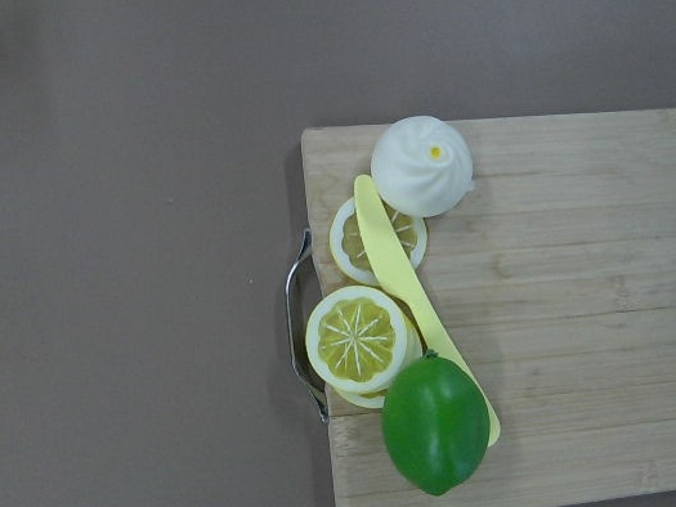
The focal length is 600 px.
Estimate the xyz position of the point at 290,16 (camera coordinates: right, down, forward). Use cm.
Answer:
(-3.1, -15.6, 39.4)

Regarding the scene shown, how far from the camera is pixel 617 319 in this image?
371 millimetres

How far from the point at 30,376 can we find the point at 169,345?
78 mm

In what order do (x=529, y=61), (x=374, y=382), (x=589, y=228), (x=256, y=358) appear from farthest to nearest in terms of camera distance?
(x=529, y=61), (x=589, y=228), (x=256, y=358), (x=374, y=382)

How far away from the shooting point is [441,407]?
0.302 meters

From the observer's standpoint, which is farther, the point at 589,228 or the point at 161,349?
the point at 589,228

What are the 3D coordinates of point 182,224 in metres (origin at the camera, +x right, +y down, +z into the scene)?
(-0.094, -0.018, 0.361)

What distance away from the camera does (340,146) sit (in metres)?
0.367

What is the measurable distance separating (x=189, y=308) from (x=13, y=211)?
0.390 feet

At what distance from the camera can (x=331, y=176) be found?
363 mm

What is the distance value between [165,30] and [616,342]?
1.126 ft

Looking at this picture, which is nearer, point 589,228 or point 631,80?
point 589,228

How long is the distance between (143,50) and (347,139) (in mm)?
142

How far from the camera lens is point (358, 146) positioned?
36.9cm

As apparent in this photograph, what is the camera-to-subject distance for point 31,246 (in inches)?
13.72

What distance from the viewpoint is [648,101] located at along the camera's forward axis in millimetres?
414

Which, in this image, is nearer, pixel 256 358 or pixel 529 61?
pixel 256 358

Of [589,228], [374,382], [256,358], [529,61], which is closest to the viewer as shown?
[374,382]

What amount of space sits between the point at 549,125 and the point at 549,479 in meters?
0.217

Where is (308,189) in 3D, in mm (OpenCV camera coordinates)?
(-18, -39, 362)

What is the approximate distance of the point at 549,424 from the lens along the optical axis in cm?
35.4

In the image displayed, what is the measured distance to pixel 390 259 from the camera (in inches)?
13.79

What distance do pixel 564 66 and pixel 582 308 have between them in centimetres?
16.6
